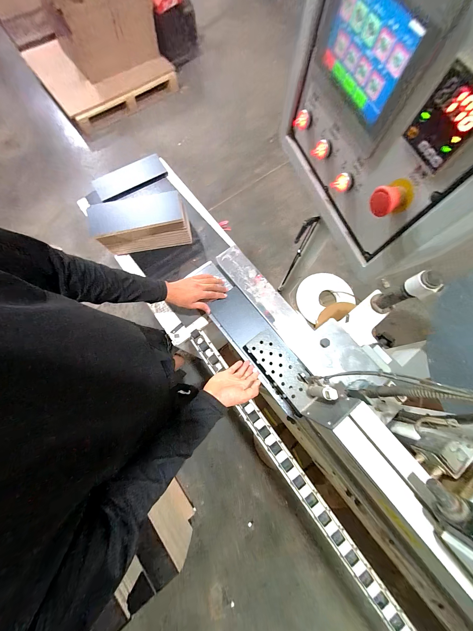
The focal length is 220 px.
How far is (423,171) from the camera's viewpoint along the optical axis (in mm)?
260

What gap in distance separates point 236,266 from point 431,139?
515 millimetres

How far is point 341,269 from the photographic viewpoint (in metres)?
1.831

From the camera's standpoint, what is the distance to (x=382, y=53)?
0.834 ft

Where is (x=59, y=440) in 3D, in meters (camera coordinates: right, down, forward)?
(-0.305, 0.215, 0.372)

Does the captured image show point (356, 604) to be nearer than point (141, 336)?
No

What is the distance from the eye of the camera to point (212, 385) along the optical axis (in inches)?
20.83

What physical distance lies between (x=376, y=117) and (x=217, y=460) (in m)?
1.488

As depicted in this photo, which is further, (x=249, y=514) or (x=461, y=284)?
(x=249, y=514)

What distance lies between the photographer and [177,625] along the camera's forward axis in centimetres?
114.8

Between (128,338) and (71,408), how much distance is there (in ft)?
0.520

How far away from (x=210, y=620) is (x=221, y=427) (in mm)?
869

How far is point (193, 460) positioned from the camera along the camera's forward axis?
125.0 centimetres

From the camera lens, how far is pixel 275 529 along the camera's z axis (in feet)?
4.009

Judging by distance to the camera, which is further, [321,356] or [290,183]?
[290,183]

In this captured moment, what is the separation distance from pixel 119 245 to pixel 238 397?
666 millimetres

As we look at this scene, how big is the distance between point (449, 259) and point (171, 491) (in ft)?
7.081

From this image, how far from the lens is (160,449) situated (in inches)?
17.15

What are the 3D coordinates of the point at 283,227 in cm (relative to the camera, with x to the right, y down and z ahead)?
(39.7, -74.4, 182.8)

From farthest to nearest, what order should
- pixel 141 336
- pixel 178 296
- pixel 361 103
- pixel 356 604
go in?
pixel 356 604, pixel 178 296, pixel 141 336, pixel 361 103

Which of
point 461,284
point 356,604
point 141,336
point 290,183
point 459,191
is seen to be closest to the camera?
point 459,191

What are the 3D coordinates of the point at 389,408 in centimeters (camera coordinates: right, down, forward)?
(42.8, 26.0, 60.4)

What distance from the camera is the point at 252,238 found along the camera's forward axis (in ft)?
6.075
